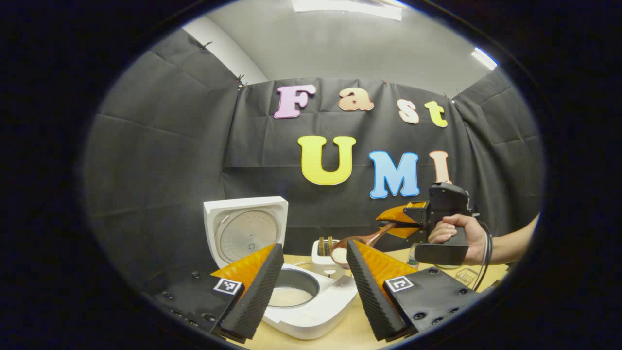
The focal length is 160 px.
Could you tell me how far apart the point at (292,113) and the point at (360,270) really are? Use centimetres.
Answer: 106.5 centimetres.
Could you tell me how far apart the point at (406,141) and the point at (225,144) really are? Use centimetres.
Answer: 123.4 centimetres.
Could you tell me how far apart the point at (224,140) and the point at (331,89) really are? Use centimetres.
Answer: 87.1 centimetres.
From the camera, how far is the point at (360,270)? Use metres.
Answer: 0.091 metres.
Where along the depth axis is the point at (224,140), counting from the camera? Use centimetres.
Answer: 92.1 centimetres.
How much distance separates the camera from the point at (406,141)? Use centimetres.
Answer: 87.3 centimetres.
